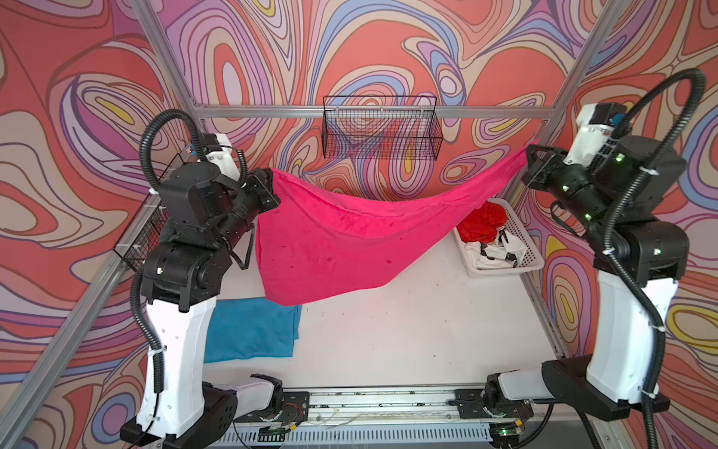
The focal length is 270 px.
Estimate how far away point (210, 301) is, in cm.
36.2
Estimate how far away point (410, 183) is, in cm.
118.7
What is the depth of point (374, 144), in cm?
105.2
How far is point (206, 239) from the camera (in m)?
0.36
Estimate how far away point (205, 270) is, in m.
0.33
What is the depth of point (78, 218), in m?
0.55
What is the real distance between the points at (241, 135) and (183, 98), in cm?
19.5
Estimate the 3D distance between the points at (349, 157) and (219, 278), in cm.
83.3
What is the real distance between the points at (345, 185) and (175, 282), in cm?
92.2
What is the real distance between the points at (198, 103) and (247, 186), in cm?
68.1
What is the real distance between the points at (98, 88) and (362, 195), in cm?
87.0
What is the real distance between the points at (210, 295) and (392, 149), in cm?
88.1
